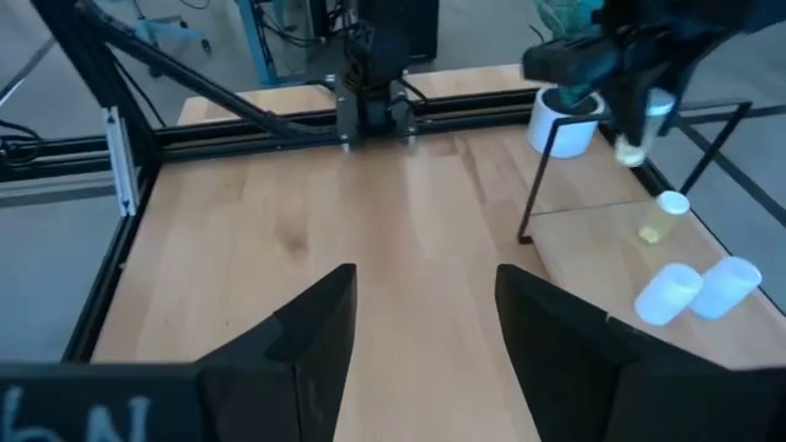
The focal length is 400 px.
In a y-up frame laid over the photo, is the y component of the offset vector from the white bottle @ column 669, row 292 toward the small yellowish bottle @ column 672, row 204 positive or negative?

Positive

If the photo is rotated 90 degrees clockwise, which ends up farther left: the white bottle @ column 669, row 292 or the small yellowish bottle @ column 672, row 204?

The white bottle

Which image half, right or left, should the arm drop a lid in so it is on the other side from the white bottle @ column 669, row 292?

Left

